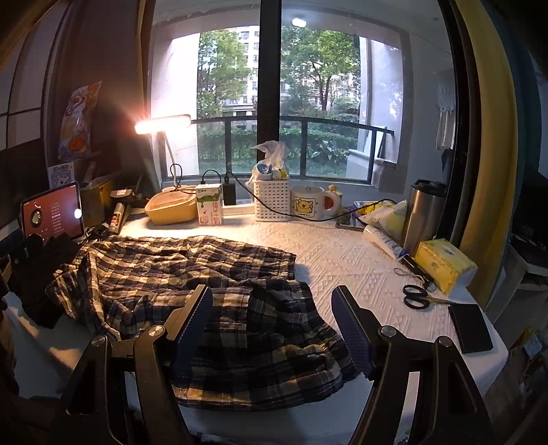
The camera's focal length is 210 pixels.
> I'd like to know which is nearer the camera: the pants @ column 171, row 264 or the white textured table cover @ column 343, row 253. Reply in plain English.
Of the pants @ column 171, row 264 and the white textured table cover @ column 343, row 253, the shallower in depth is the pants.
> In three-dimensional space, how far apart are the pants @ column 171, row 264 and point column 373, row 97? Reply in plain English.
Measured point to point, the pants @ column 171, row 264 and point column 373, row 97 are 109.0in apart.
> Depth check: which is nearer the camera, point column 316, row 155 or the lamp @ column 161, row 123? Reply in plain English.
Between the lamp @ column 161, row 123 and point column 316, row 155, the nearer to the camera turns out to be the lamp @ column 161, row 123.
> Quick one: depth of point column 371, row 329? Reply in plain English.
Measured from the camera, point column 371, row 329 is 2.9in away.
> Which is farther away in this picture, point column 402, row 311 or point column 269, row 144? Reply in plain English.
Of point column 402, row 311 and point column 269, row 144, the one farther from the camera is point column 269, row 144.
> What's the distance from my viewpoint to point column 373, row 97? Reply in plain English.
The distance between the lens and point column 373, row 97 is 77.2in.
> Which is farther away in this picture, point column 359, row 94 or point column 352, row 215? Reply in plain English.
As for point column 359, row 94 and point column 352, row 215, the farther away is point column 359, row 94.
